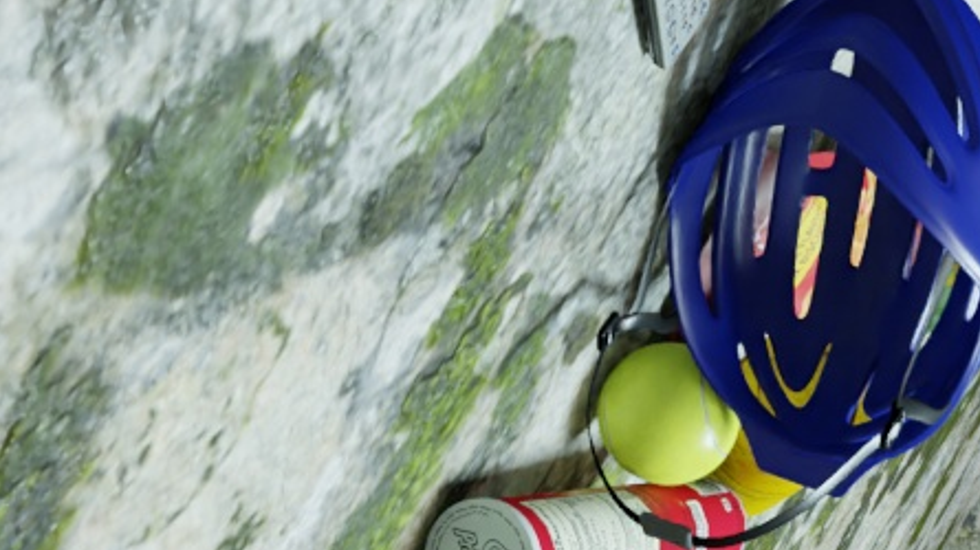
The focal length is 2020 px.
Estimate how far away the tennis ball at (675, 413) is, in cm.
92.4
